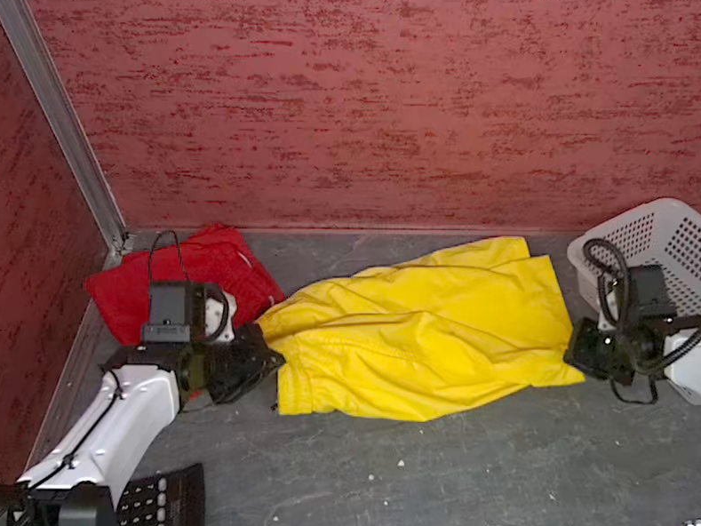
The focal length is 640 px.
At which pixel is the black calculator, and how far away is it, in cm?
(179, 514), 86.0 cm
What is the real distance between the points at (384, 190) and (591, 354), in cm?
50.5
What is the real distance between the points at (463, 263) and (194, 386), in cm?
61.5
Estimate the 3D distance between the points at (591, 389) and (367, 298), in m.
0.39
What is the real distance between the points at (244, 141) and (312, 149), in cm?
11.6
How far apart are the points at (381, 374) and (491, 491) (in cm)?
23.3
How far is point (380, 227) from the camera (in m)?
1.27
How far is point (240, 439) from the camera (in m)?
0.96
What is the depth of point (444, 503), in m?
0.90
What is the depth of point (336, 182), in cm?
118.6
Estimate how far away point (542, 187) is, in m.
1.19
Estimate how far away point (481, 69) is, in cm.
99.8
